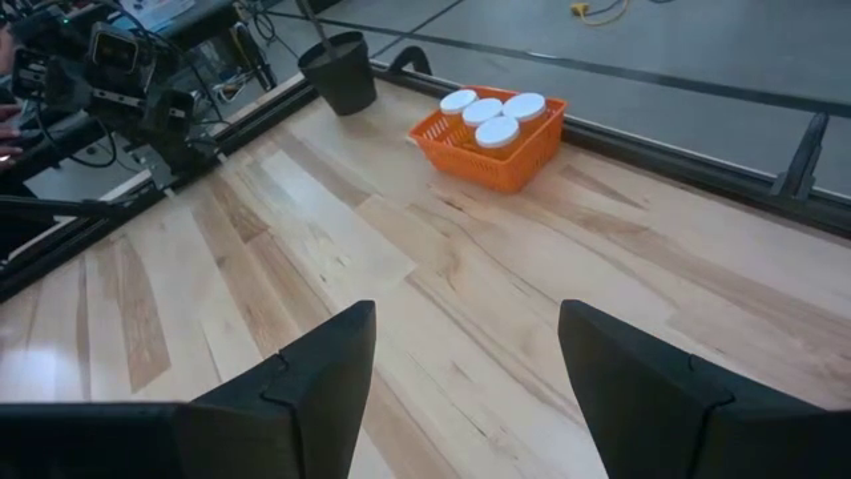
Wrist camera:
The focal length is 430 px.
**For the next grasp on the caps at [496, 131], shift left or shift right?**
right

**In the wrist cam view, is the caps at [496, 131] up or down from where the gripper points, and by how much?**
up: 0.7 centimetres

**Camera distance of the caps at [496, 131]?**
43.9 centimetres

